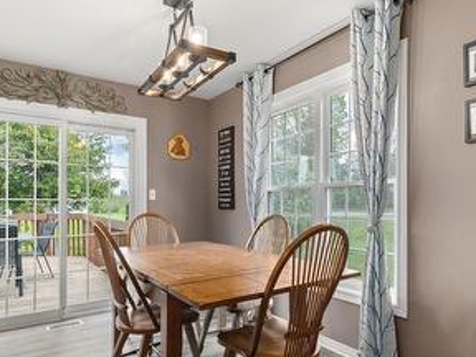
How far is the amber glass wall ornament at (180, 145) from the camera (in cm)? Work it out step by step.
Edges: (179, 134), (179, 160)
Physical span ~ 29.6 cm
Apparent span = 160 - 134 = 26 px
Focal length ~ 360 px
Depth = focal length * physical span / apparent span = 360 * 29.6 / 26 = 409.8 cm
